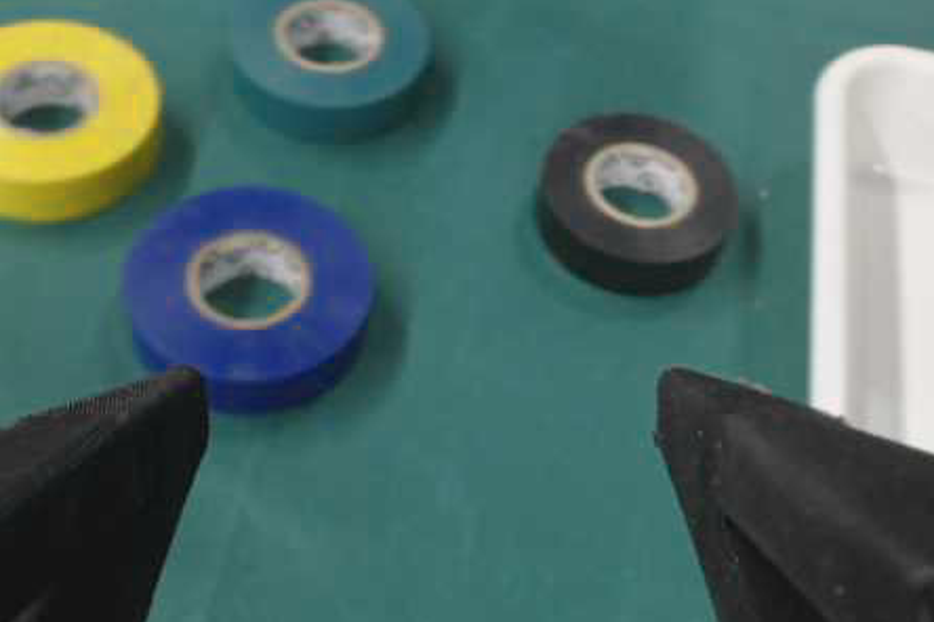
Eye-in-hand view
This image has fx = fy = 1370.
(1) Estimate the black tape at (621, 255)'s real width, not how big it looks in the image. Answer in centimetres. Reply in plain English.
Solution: I'd estimate 6.5 centimeters.
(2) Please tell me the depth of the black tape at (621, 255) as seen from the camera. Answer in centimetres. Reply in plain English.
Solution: Around 43.0 centimeters.
